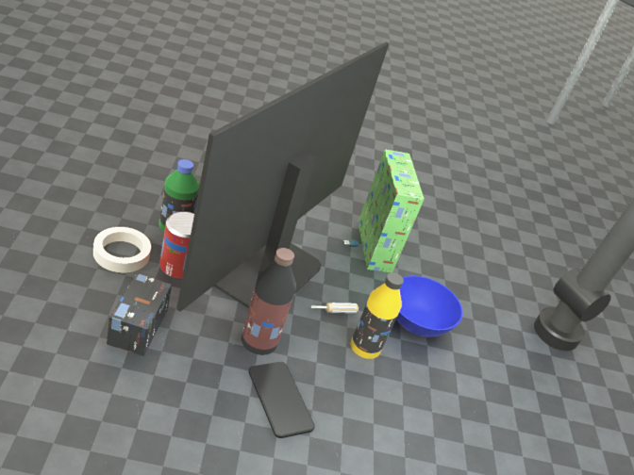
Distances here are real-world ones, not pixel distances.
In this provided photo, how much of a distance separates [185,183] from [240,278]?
214mm

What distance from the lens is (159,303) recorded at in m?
1.20

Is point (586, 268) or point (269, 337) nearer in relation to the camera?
point (269, 337)

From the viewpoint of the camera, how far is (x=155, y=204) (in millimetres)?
1516

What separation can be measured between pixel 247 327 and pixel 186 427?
210 millimetres

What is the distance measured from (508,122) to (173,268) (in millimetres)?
1357

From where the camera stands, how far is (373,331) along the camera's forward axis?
128.0 cm

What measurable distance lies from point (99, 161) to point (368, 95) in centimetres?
61.4

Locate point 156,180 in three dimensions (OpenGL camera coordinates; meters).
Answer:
(-0.357, 0.126, -1.580)

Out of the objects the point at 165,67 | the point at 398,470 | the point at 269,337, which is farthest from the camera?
the point at 165,67

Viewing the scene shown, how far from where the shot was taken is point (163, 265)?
4.429ft

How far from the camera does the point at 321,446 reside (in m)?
1.15

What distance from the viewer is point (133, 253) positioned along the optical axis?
1.38m

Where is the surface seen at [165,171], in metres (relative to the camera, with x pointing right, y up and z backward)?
(-0.343, 0.148, -1.614)

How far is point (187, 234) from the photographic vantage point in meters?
1.29

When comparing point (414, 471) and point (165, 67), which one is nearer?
point (414, 471)

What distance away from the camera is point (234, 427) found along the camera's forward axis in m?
1.13

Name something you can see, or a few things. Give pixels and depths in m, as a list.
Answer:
- bottle (179, 192): 1.387 m
- can (175, 243): 1.304 m
- bowl (427, 307): 1.463 m
